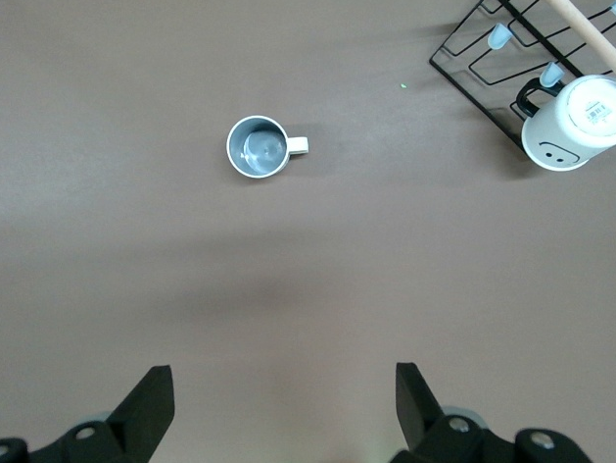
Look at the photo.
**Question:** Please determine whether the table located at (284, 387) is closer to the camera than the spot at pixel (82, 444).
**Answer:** No.

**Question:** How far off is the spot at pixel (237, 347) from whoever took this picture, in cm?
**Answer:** 65.4 cm.

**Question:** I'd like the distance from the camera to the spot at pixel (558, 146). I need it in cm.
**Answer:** 46.5 cm.

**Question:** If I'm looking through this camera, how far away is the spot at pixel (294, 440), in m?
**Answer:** 0.679 m.

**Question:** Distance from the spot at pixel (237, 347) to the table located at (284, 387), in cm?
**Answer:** 11.0 cm.

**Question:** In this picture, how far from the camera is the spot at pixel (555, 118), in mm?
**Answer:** 441 mm.

